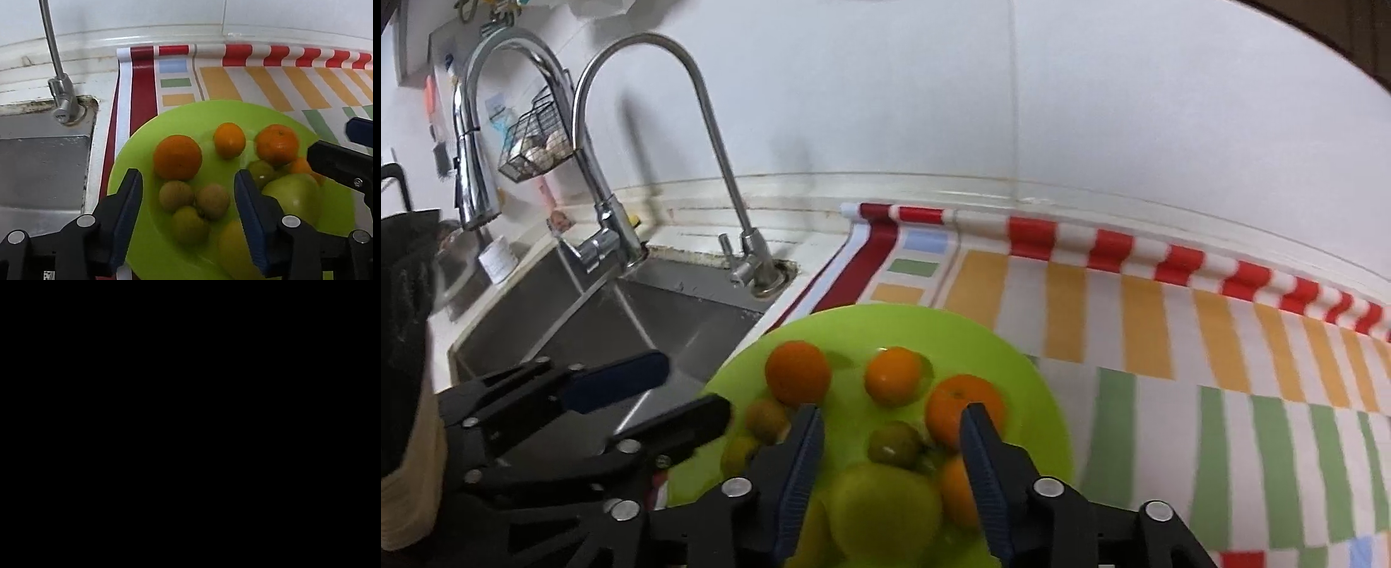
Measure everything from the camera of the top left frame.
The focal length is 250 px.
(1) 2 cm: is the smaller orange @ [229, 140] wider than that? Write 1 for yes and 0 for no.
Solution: 1
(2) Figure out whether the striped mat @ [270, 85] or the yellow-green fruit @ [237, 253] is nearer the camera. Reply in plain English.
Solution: For the yellow-green fruit @ [237, 253] versus the striped mat @ [270, 85], closer to the camera is the yellow-green fruit.
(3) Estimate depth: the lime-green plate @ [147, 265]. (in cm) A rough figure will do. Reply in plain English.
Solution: The lime-green plate @ [147, 265] sits 14 cm from the camera.
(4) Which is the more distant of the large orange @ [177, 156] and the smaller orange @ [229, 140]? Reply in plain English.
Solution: From the camera's viewpoint, the farther of the large orange @ [177, 156] and the smaller orange @ [229, 140] is the smaller orange.
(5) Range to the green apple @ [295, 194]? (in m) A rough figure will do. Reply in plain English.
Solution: The green apple @ [295, 194] sits 0.16 m from the camera.
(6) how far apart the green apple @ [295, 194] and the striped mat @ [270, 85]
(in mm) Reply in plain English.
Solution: distance from the green apple @ [295, 194] to the striped mat @ [270, 85] is roughly 214 mm
